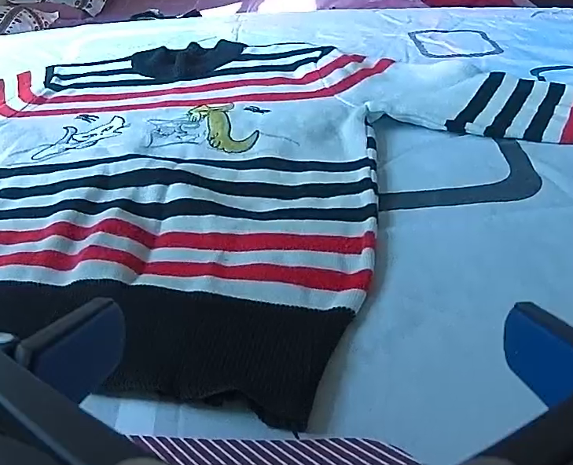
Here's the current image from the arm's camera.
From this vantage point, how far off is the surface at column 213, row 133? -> 21.6 inches
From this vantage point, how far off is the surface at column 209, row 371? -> 12.7 inches
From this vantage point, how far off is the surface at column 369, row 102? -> 21.9 inches
